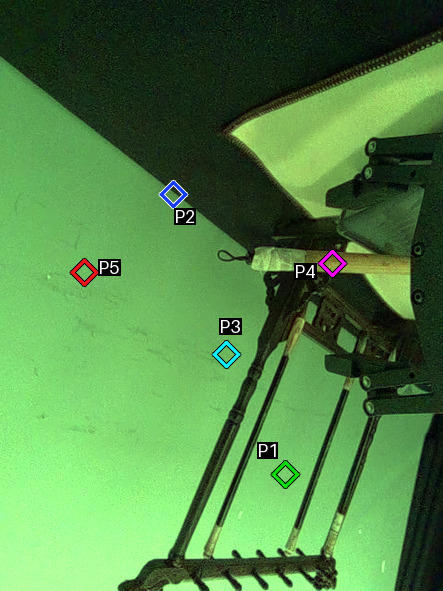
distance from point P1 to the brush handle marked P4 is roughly 0.52 metres
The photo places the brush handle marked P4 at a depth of 0.23 metres.
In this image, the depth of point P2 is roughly 0.44 metres.
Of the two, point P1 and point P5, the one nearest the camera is point P5.
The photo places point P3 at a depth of 0.52 metres.
